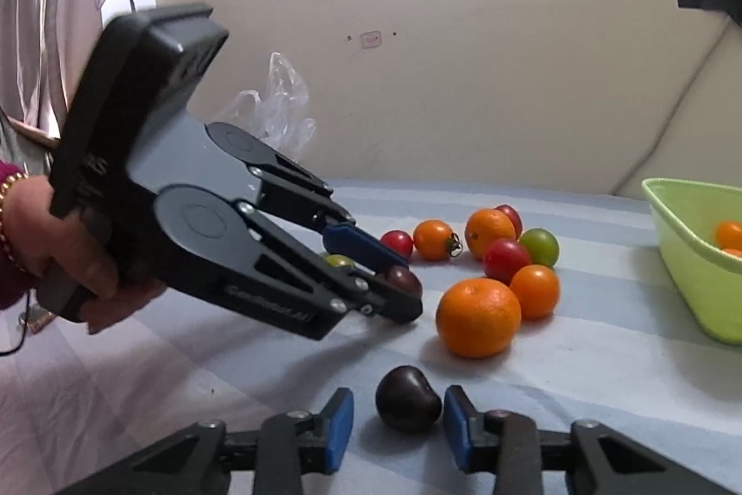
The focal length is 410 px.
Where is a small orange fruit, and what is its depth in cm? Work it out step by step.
Location: (480, 312)
Edge pixels: (435, 318), (520, 318)
Size in pixels = 520 - 435 = 85 px
Real size: about 3.9 cm
Distance from the camera = focal length * real size / size in pixels = 410 * 3.9 / 85 = 18.8 cm
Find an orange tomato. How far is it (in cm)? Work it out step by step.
Location: (534, 284)
Edge pixels: (527, 266), (548, 315)
Size in pixels = sqrt((548 - 527)^2 + (315 - 266)^2) = 53 px
Real size: about 2.8 cm
Distance from the camera = focal length * real size / size in pixels = 410 * 2.8 / 53 = 21.7 cm
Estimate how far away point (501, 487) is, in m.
0.067
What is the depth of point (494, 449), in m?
0.096
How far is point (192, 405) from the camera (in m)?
0.186
